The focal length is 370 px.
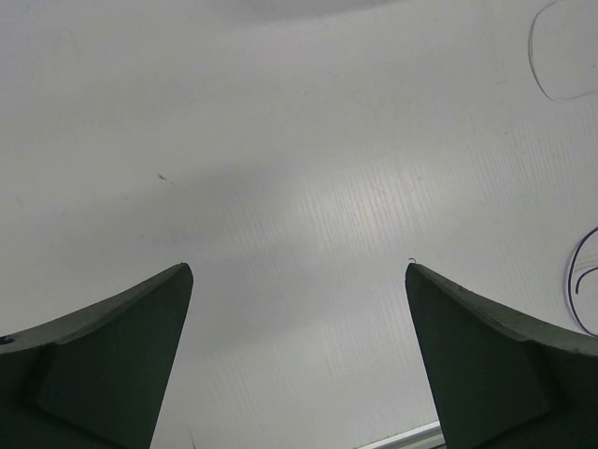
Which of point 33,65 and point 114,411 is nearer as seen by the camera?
point 114,411

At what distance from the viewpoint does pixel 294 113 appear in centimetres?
30.0

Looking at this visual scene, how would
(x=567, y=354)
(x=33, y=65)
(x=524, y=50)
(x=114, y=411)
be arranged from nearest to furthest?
(x=567, y=354), (x=114, y=411), (x=33, y=65), (x=524, y=50)

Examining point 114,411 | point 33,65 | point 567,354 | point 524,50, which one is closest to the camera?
point 567,354

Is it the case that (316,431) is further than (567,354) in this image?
Yes

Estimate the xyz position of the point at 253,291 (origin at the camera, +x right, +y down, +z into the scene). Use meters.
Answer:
(-0.039, 0.050, 0.304)

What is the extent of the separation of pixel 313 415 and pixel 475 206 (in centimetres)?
22.7

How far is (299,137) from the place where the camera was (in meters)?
0.301

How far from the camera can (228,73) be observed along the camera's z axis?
0.295 m

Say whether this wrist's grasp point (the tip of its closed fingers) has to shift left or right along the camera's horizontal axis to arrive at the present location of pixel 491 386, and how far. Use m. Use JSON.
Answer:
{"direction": "right", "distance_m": 0.046}

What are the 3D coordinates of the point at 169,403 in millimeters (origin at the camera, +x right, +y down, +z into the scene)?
(-110, 144, 303)

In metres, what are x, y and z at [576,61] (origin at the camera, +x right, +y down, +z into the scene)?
(0.239, -0.147, 0.315)

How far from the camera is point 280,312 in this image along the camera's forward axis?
0.306 metres

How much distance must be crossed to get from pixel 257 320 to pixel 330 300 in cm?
6.3

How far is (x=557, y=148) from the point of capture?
31.7 centimetres

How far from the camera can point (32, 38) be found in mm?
285

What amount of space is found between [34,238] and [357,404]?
0.300 meters

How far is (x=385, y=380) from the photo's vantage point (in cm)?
31.5

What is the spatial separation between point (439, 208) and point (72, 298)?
313 mm

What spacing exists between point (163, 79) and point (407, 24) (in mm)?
207

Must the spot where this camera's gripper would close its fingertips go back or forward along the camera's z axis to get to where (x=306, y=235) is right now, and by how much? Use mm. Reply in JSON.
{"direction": "forward", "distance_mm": 155}

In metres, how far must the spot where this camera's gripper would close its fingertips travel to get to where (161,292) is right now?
0.054

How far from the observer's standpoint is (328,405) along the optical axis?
31.2cm

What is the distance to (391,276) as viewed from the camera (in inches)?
12.24

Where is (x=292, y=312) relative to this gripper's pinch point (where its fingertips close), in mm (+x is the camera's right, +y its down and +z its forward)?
(-5, 52, 157)

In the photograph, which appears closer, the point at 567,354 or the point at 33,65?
the point at 567,354

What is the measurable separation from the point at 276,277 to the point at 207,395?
0.114 metres
